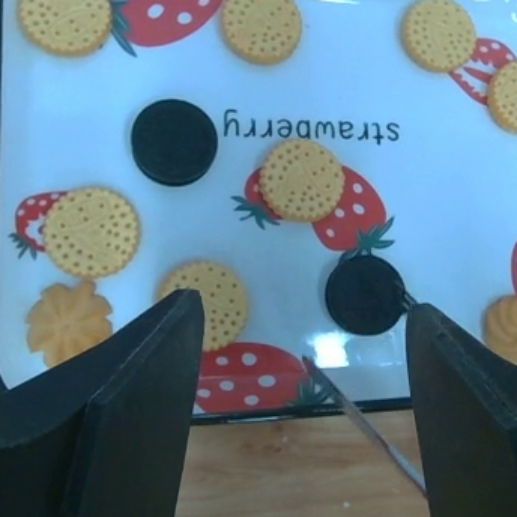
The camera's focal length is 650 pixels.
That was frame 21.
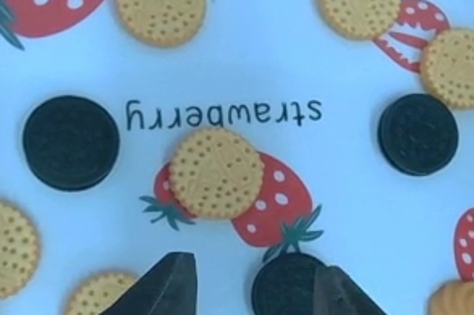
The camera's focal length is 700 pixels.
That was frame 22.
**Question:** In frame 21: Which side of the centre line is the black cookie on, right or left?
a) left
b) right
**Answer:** a) left

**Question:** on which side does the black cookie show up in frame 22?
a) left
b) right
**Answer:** a) left

